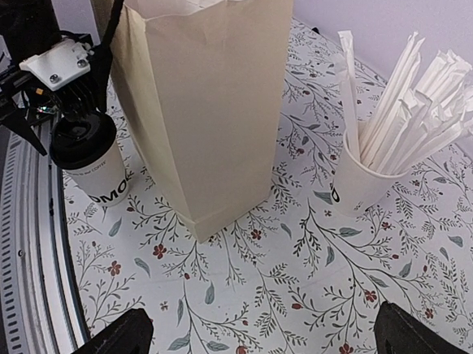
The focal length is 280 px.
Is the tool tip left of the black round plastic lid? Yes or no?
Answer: No.
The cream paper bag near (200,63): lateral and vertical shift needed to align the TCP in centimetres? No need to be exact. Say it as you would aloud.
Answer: Four centimetres left, then nine centimetres up.
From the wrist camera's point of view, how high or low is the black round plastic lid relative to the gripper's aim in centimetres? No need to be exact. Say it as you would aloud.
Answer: Two centimetres up.
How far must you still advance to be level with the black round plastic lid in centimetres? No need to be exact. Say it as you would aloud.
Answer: Nineteen centimetres.
